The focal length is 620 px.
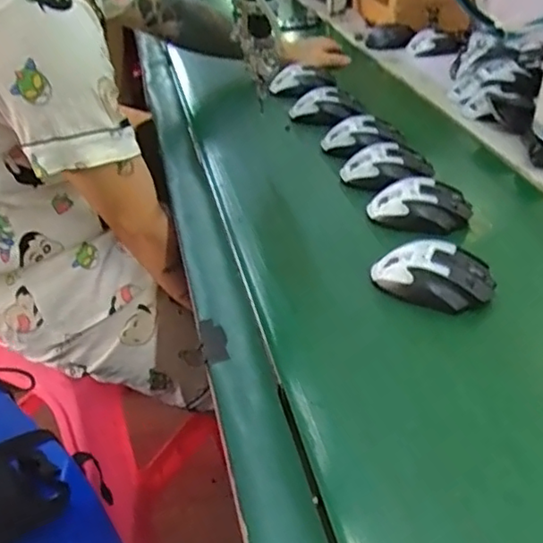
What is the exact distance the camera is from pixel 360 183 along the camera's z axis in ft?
2.75

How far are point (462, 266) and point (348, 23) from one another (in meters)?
1.30

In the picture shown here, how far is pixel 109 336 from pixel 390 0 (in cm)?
103.3

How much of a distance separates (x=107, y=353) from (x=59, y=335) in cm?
7.5

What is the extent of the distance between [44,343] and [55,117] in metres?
0.36

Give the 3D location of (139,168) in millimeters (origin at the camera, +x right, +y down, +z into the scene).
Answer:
(-171, -134, 806)

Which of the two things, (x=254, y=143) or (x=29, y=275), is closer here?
(x=29, y=275)

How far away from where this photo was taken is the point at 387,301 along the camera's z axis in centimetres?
67.0

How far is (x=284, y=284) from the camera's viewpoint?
2.464 feet

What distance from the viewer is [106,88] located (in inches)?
28.77

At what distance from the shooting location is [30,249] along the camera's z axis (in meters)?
0.86

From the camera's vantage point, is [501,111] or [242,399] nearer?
[242,399]

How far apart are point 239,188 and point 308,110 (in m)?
0.22

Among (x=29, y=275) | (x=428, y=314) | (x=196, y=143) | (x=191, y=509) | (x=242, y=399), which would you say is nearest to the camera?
(x=242, y=399)

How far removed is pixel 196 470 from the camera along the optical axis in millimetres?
1335

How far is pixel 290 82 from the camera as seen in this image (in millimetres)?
1171

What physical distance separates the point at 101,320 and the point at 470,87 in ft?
2.44

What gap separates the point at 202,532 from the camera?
1312mm

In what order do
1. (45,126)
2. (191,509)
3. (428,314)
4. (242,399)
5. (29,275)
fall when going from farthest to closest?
(191,509)
(29,275)
(45,126)
(428,314)
(242,399)

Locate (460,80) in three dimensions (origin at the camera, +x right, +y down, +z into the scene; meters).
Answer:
(0.335, -0.338, 1.125)

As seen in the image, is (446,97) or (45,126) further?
(446,97)

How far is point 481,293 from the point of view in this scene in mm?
615

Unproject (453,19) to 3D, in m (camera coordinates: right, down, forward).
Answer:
(0.400, -0.556, 1.401)
